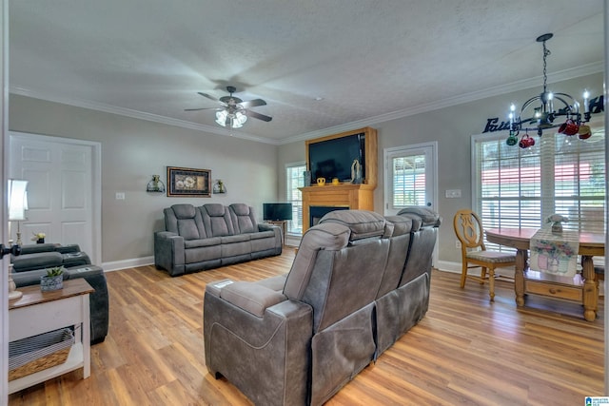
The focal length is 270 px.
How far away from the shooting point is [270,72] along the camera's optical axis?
318 cm

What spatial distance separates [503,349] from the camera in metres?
2.02

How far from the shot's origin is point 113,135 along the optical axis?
14.2 ft

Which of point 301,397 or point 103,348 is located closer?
point 301,397

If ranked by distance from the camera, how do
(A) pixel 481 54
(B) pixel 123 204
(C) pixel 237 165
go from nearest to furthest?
(A) pixel 481 54
(B) pixel 123 204
(C) pixel 237 165

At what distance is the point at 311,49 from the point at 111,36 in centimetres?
184

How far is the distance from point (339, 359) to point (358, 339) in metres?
0.20

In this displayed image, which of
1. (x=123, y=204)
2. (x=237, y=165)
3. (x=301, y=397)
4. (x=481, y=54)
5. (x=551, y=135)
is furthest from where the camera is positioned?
(x=237, y=165)

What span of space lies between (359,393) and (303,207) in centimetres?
437

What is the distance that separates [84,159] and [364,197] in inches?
180

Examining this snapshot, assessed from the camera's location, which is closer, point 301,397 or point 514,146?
point 301,397

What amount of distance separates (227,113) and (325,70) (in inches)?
52.3

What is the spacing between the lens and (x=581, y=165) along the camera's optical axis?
3.15 meters

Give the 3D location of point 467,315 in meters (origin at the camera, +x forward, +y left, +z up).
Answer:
(2.61, -1.58, -1.09)

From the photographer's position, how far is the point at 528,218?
3.54 m

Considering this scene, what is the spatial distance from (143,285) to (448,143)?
4.81 meters

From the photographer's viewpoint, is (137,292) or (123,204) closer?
(137,292)

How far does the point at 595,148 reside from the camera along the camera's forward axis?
3.06 metres

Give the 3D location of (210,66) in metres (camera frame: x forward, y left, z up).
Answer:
(2.99, 1.04, 1.52)

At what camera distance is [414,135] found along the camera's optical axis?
14.7ft

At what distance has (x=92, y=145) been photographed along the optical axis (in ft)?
13.6

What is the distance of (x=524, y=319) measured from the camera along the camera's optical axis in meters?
2.50

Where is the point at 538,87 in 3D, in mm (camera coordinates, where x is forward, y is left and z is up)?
(3418, -2965, 1473)
